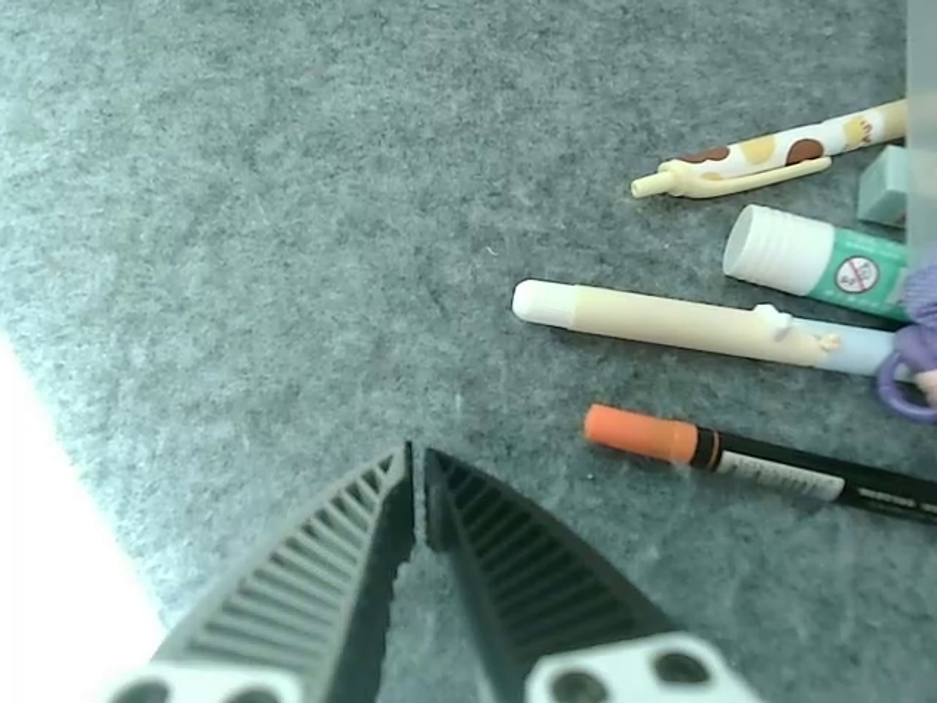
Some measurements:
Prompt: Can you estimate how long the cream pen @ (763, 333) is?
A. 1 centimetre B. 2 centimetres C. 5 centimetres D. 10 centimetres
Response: D.

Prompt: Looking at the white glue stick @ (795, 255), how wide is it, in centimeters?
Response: 2 centimetres

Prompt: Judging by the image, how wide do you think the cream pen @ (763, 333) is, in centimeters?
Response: 1 centimetre

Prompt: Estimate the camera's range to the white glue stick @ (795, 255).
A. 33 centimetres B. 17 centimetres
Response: B.

